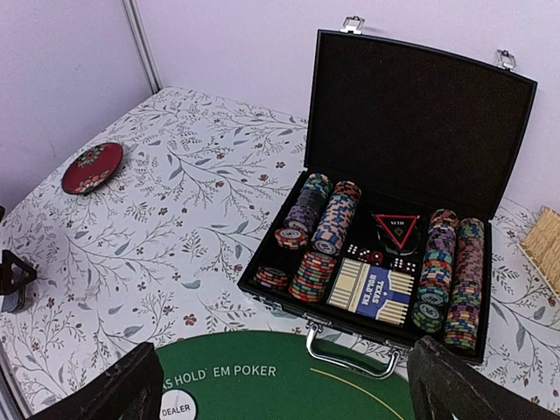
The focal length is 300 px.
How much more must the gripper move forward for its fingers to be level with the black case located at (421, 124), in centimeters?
29.7cm
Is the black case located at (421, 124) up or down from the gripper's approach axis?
up
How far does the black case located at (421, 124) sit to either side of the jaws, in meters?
0.181m right
